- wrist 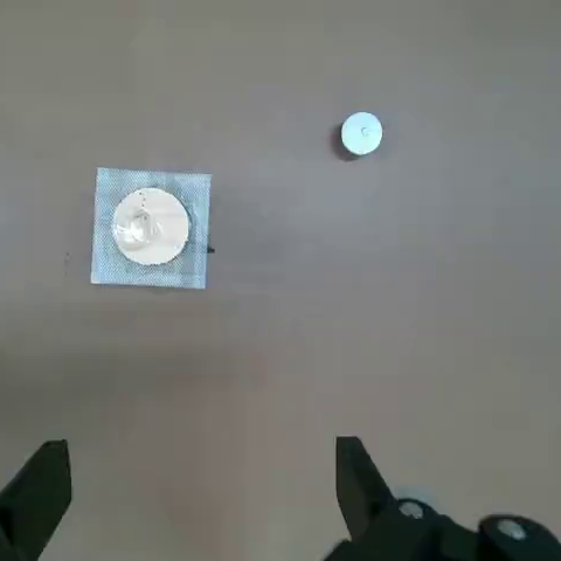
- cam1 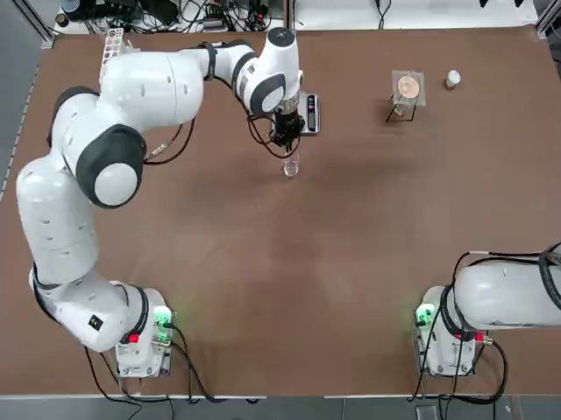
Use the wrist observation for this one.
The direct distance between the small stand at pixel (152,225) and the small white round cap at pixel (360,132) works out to 292 mm.
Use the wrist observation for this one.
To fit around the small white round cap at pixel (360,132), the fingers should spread 53 mm.
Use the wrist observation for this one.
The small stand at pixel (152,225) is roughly 83 mm across.
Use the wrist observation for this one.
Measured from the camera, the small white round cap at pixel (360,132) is 572 mm away.
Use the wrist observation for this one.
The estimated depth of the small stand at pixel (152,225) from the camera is 493 mm.
